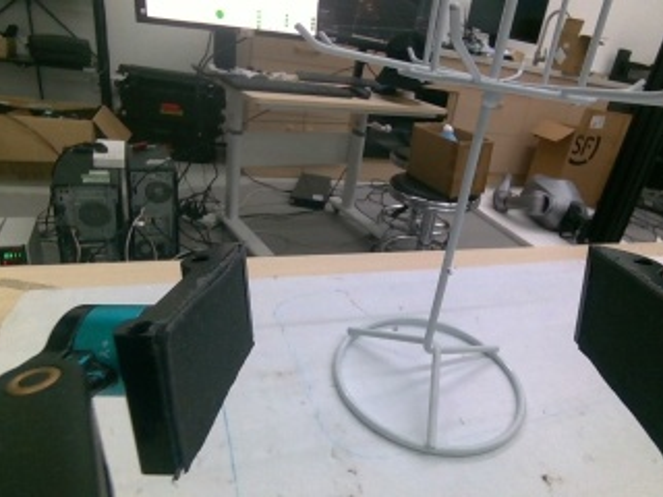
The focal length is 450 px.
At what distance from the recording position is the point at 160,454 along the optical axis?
0.232 ft

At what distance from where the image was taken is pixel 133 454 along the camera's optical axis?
24.7 cm

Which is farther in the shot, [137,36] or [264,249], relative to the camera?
[137,36]

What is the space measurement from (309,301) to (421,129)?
4.002 feet

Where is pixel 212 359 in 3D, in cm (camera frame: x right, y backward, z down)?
(-2.1, -8.1, 1.9)

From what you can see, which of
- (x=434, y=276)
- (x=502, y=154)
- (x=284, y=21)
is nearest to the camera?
(x=434, y=276)

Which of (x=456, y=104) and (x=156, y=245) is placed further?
(x=456, y=104)

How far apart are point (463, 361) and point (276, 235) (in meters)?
1.729

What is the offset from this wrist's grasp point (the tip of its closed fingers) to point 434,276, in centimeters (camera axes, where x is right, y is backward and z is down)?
(9.0, -35.8, 2.2)

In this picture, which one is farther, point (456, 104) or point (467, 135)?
point (456, 104)

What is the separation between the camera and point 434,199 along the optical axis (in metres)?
1.418

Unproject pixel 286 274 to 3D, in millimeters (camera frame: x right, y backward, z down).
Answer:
(-43, -450, 25)

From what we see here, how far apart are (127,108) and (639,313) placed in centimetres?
288.8

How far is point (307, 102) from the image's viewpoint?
56.23 inches

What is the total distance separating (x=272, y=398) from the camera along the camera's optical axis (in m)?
0.292

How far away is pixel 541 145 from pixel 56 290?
3.198 m

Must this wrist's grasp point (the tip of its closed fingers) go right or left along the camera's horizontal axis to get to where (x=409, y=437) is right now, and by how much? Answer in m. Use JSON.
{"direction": "right", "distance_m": 0.028}

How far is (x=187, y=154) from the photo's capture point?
8.960 ft

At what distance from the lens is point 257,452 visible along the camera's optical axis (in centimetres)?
25.4

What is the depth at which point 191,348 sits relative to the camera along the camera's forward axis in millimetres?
74

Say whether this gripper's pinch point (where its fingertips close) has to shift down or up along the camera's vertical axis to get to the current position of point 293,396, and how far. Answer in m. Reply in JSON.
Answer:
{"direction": "down", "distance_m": 0.089}

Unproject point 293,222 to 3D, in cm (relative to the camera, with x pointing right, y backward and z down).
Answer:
(-17.8, -218.3, -12.4)

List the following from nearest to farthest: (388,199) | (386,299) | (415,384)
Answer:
(415,384), (386,299), (388,199)

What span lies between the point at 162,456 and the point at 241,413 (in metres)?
0.221

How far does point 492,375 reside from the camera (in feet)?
1.090

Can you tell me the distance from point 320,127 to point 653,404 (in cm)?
223.6

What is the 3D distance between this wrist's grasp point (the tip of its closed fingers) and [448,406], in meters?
0.220
